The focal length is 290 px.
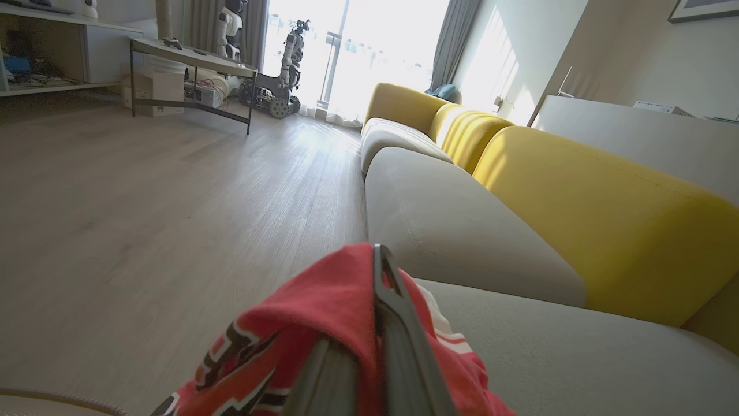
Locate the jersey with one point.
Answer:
(323, 318)

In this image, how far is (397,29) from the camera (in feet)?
11.934

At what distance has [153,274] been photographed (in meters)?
0.833

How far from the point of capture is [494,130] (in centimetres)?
179.7

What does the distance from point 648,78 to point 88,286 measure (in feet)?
8.378

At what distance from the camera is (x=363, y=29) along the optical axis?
3630 mm

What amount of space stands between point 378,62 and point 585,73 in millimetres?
2543

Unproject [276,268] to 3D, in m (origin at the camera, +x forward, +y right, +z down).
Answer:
(1.007, -0.319, 0.213)

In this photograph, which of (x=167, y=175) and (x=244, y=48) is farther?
(x=244, y=48)

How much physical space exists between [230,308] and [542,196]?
1152 mm

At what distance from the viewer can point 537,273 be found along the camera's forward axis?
759 millimetres

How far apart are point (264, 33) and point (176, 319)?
11.642 feet

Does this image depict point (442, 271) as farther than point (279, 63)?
No

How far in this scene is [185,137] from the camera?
6.164 feet

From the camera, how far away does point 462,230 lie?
0.812 m

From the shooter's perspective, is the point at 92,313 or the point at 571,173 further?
the point at 571,173

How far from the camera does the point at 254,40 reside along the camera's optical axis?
3347mm

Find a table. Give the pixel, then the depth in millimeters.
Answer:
(190,58), 1772 millimeters

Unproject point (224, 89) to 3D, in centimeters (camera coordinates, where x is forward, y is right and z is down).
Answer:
(293.3, -146.4, -121.2)
